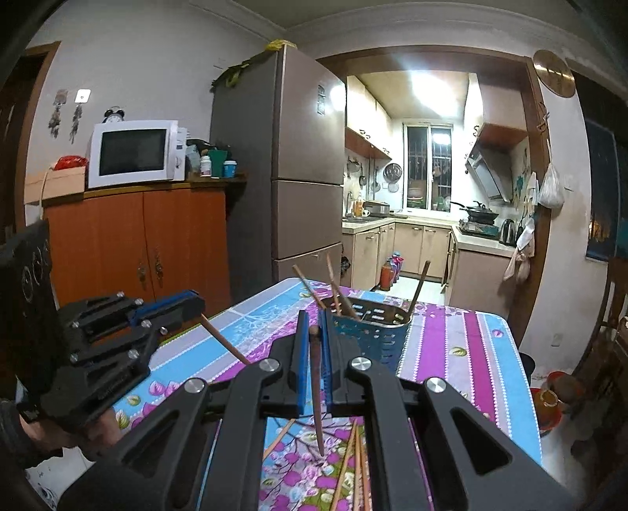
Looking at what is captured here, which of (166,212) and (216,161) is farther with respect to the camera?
(216,161)

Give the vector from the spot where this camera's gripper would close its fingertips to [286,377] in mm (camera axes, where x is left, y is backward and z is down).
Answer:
(11, 53, 4)

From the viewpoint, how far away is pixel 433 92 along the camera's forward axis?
1.976 metres

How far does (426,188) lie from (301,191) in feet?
9.425

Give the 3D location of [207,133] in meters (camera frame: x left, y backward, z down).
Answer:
(0.657, -1.215, -0.767)

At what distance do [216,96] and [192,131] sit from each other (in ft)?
0.917

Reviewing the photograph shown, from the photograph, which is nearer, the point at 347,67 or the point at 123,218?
the point at 123,218

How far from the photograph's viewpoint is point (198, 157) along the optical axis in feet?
2.968

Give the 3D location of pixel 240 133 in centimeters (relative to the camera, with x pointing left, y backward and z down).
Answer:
(38.0, -105.8, -64.3)

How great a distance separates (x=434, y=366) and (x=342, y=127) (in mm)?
1325

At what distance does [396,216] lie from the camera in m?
3.169

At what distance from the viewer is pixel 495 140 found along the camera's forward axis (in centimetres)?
140.2

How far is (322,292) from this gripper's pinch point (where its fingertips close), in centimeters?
65.1

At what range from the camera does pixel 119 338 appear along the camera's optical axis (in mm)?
106

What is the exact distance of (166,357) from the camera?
0.411 meters

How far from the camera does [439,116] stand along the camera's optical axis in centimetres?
262.3

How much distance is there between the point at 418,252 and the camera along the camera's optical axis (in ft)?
9.755

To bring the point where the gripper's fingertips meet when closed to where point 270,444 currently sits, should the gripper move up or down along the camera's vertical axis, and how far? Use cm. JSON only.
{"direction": "down", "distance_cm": 21.5}

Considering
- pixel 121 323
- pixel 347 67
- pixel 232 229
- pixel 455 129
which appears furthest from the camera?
pixel 455 129

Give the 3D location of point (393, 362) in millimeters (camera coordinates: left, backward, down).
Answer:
(-124, -346, 162)

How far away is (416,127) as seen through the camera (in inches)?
119.31

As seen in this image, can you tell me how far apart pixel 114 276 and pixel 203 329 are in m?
0.468

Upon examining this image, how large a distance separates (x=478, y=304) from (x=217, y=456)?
6.154ft

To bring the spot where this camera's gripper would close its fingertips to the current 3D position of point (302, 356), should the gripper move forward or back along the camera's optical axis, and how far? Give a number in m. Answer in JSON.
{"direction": "back", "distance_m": 0.044}

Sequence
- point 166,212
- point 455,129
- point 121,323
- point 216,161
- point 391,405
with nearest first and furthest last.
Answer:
1. point 391,405
2. point 121,323
3. point 166,212
4. point 216,161
5. point 455,129

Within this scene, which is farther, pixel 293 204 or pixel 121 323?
pixel 293 204

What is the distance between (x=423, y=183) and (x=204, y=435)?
3799 millimetres
